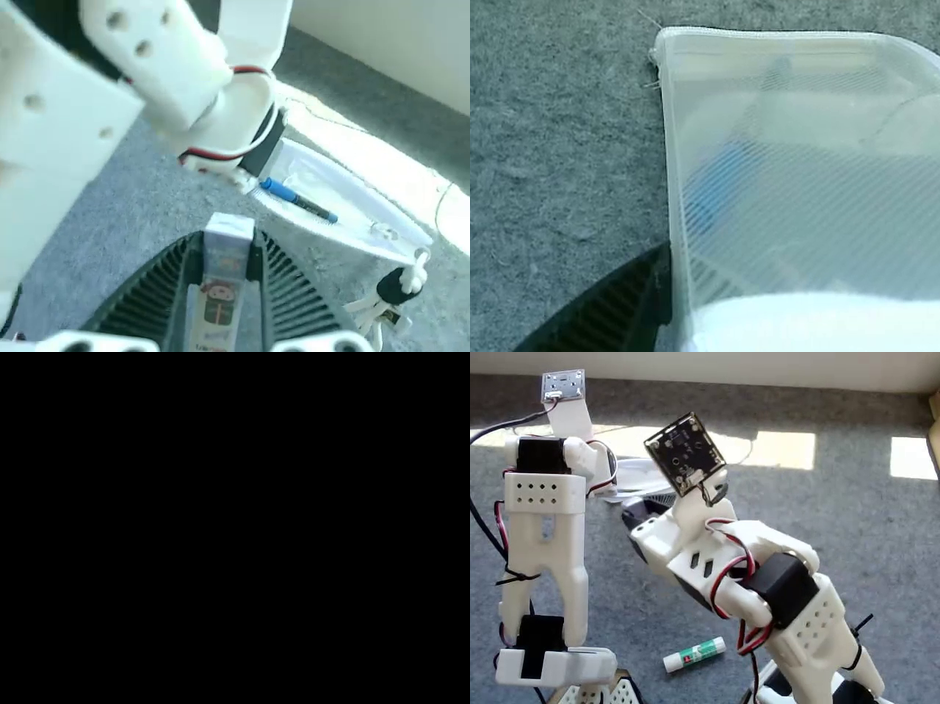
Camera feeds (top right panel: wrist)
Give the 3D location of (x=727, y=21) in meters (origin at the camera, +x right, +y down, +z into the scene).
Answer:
(0.012, -0.080, 0.267)

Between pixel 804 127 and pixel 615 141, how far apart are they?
3.94 inches

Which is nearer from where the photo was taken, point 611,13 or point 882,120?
point 882,120

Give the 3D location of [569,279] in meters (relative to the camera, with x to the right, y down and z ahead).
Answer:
(-0.074, 0.056, 0.271)

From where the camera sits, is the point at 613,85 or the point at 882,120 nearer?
the point at 882,120

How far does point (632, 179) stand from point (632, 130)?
0.086ft

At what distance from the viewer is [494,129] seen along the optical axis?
264mm

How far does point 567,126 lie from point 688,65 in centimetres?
7.1

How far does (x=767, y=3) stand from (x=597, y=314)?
20.8 centimetres

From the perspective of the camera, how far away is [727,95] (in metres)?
0.246

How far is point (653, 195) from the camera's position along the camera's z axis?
0.271 m

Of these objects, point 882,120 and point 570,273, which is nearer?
point 882,120

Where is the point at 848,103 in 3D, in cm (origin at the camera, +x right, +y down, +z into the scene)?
(6.8, -3.4, 24.3)

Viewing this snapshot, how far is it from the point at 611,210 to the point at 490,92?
8.8 cm

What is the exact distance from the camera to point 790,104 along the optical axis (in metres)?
0.242

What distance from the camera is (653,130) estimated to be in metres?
0.268

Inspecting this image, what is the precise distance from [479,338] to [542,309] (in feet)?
0.124

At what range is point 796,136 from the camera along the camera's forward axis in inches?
8.89

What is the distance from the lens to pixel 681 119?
0.764 feet

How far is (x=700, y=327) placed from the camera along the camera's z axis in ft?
0.323

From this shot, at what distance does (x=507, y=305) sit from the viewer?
27.0cm
